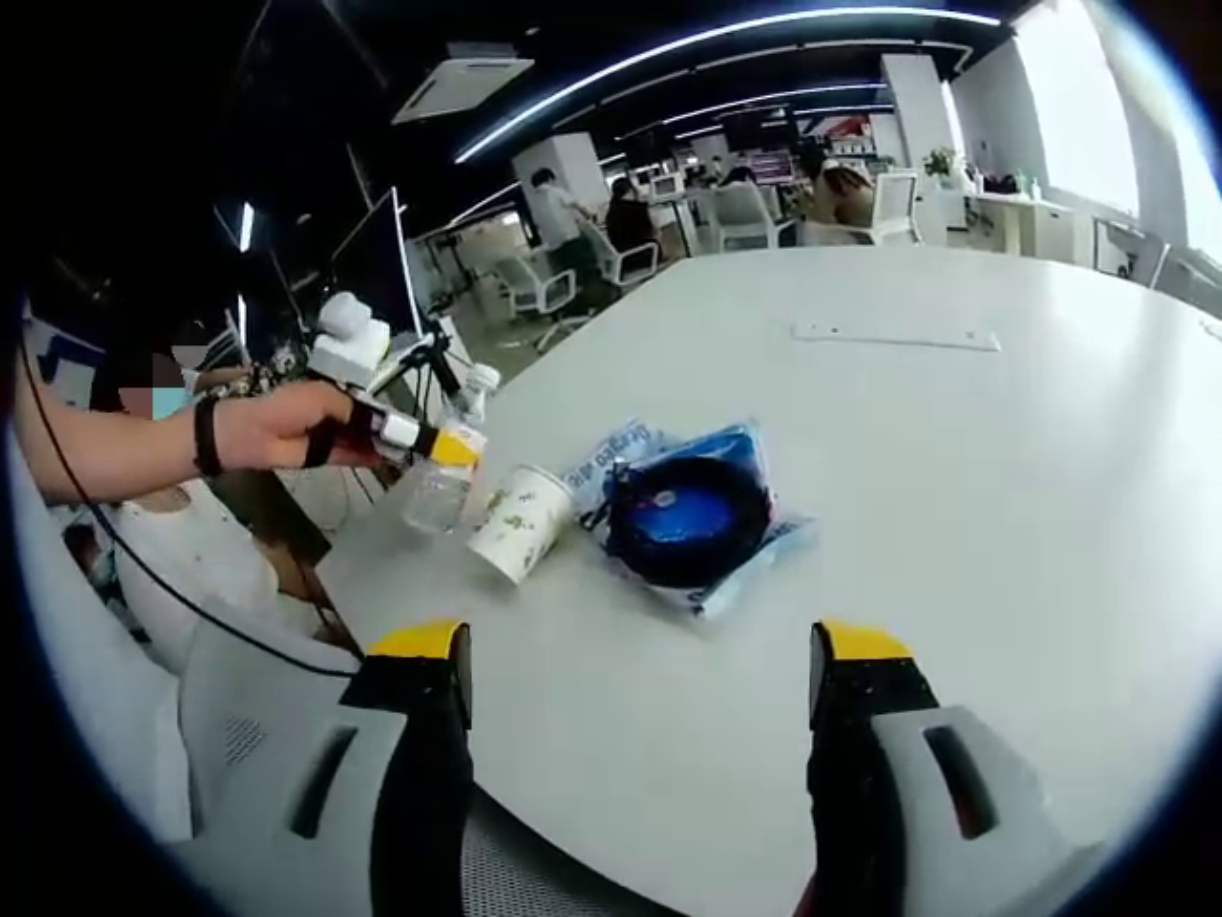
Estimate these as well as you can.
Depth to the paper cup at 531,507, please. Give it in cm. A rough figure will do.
29 cm or so.
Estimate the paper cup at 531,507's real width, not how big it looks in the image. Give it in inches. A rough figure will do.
Best guess: 2 in.
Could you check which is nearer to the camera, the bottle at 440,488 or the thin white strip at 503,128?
The bottle, I think.
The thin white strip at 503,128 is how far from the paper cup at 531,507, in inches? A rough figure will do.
Somewhere around 220 in.
